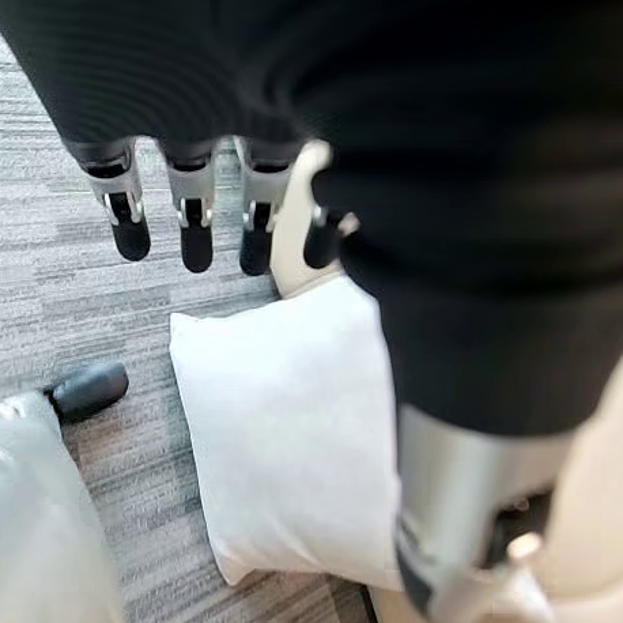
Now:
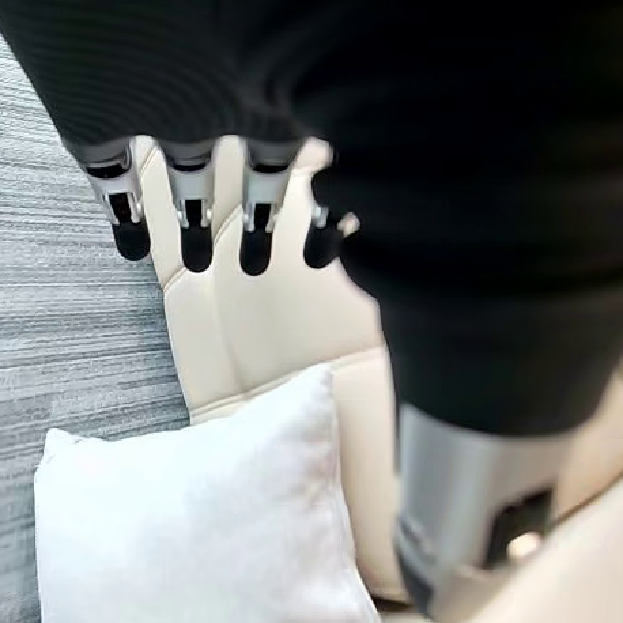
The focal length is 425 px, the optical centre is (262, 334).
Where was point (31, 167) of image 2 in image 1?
hidden
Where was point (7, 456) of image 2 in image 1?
[144, 333]
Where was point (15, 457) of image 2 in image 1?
[149, 335]
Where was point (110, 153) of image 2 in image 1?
on the gripper
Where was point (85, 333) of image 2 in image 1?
hidden
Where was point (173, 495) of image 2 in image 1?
[310, 339]
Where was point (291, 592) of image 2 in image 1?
hidden
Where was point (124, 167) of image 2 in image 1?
on the gripper
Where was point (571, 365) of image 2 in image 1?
on the gripper
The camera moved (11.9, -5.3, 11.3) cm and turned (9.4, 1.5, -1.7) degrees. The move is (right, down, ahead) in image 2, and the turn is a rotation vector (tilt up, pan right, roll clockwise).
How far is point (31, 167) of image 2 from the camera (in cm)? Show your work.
Same point in image 1: hidden, so can't triangulate
Estimated depth: about 68.3 cm
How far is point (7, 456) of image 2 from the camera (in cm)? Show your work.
Same point in image 1: (144, 333)
Lens distortion: small
Corrected for the turn = (144, 333) rotated by (-9.4, -1.5, 1.7) degrees = (129, 400)
Disparity in x = 129 - 7 = 122 px
Pixels from centre = 129 - 262 = -133 px
Depth = (focal length * move right - pixels from centre * move ahead) / disparity = (425 * 11.9 - (-133) * 11.3) / 122 = (5057.5 - (-1502.9)) / 122 = 6560.4 / 122 = 53.8 cm
